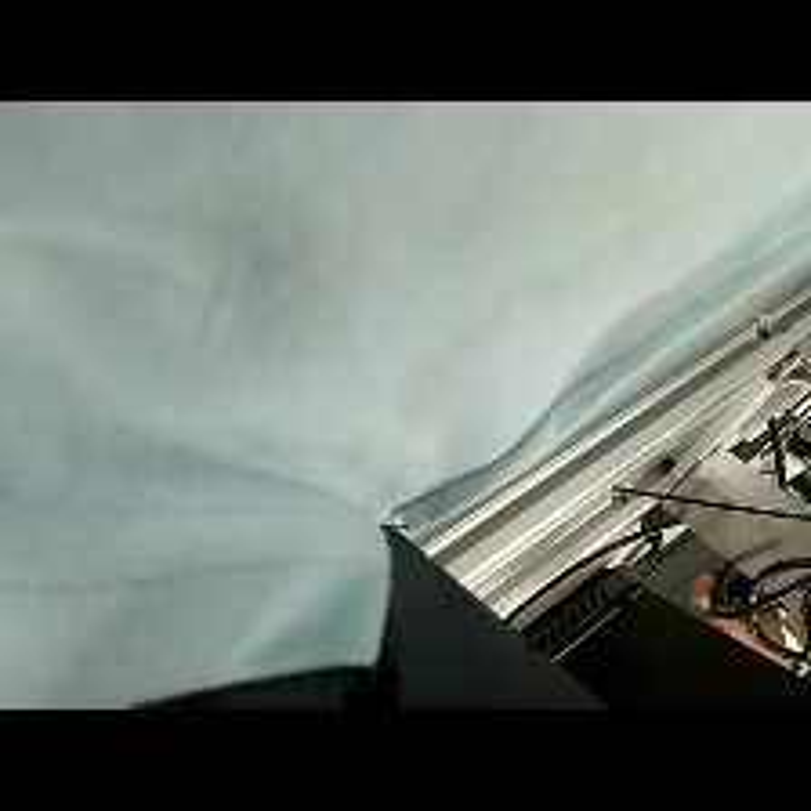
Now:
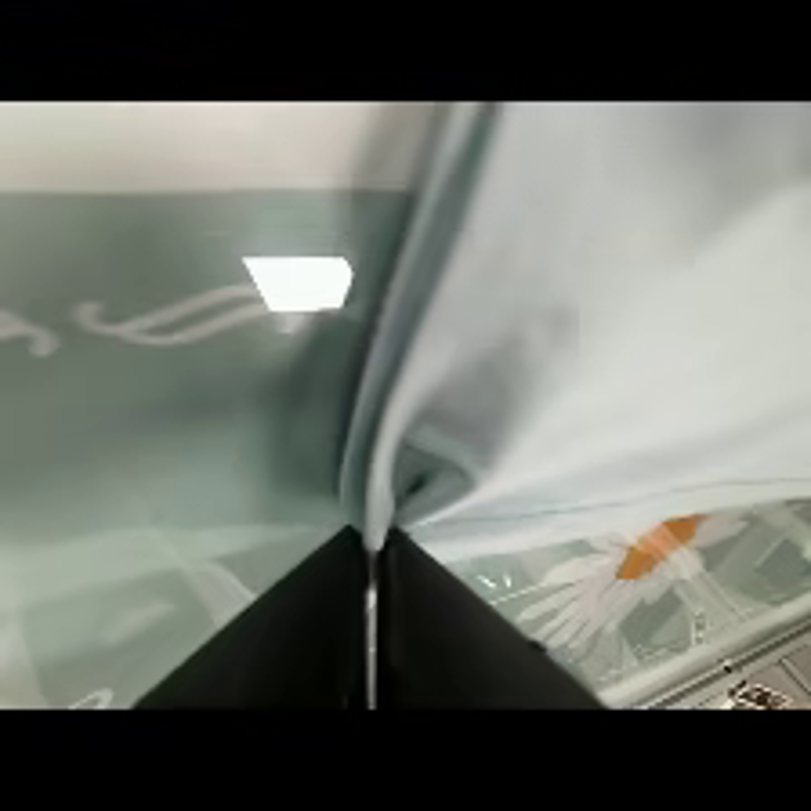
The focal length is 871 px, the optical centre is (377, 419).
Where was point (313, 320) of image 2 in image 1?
out of view
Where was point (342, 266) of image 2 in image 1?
out of view
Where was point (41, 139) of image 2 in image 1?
out of view
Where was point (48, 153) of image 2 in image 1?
out of view
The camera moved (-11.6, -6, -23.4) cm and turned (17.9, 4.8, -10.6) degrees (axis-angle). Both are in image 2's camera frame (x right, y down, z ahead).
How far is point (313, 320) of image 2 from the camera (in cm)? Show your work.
Match in image 1: out of view, so can't triangulate
Estimated depth ≈ 12.7 cm
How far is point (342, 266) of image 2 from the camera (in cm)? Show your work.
Match in image 1: out of view, so can't triangulate
Estimated depth ≈ 12.2 cm
